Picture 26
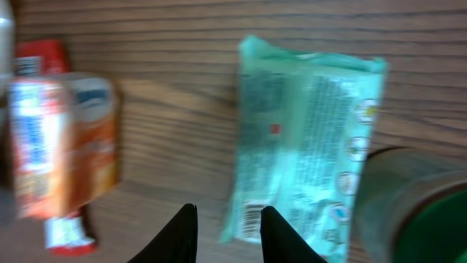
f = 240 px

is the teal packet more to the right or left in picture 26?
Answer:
Right
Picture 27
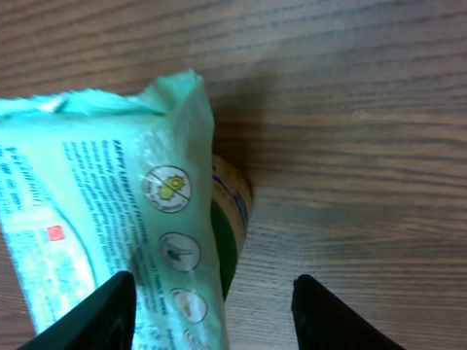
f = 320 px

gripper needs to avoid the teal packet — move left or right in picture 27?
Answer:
Right
